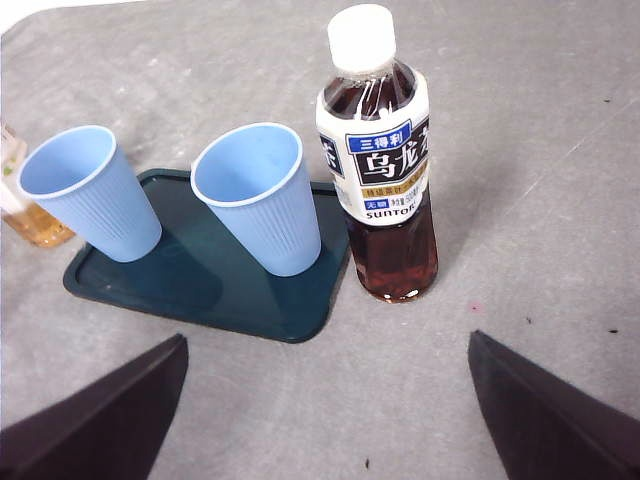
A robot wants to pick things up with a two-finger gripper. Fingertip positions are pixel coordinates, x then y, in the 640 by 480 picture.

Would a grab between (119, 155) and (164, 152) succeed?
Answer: No

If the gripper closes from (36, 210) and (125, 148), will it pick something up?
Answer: Yes

